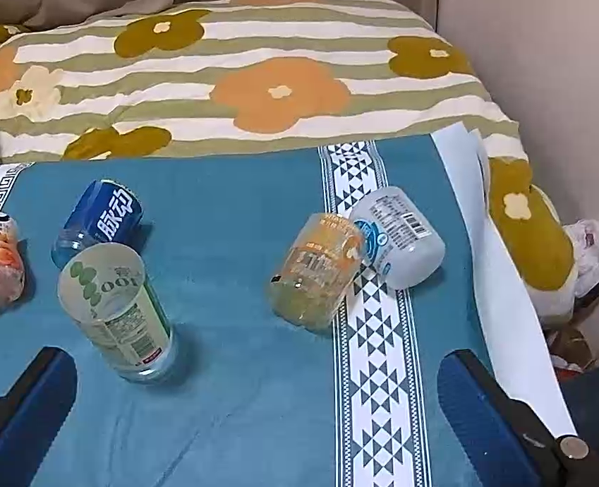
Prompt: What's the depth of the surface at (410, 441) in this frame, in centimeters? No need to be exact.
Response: 30

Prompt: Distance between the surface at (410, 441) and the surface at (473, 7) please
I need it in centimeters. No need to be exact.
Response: 125

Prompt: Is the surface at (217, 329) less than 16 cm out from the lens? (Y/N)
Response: N

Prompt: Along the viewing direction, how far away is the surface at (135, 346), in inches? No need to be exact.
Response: 11

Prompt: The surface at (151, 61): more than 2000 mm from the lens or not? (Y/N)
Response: N

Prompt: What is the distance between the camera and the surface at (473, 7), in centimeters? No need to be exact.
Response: 109

